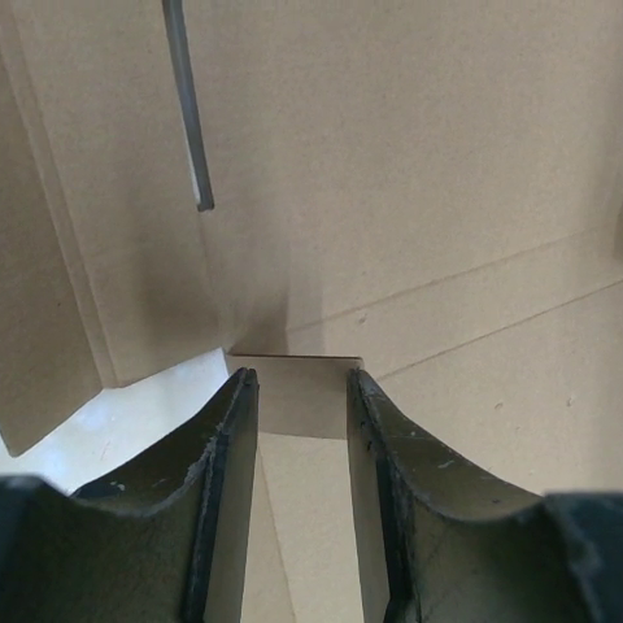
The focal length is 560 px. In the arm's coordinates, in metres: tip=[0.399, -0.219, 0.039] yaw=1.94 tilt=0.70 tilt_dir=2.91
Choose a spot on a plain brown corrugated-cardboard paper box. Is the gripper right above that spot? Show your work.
Plain brown corrugated-cardboard paper box: pixel (451, 139)
Where the gripper would land: (289, 373)
Error right in the picture ≈ 0.061 m
Error up in the picture ≈ 0.062 m
Picture right, in the arm's axes = (cos(yaw), sin(yaw)) = (cos(1.94), sin(1.94)) = (-0.361, 0.933)
Picture up, in the arm's axes = (-sin(yaw), cos(yaw)) = (-0.933, -0.361)
Move = error right · picture right + error up · picture up = 0.061 · (-0.361, 0.933) + 0.062 · (-0.933, -0.361) = (-0.080, 0.035) m
Target = tip + move = (0.399, -0.219) + (-0.080, 0.035) = (0.319, -0.184) m
Distance to move = √((-0.080)² + 0.035²) = 0.087 m
Lined up (within 0.02 m)? 0.087 ≥ 0.02, so no
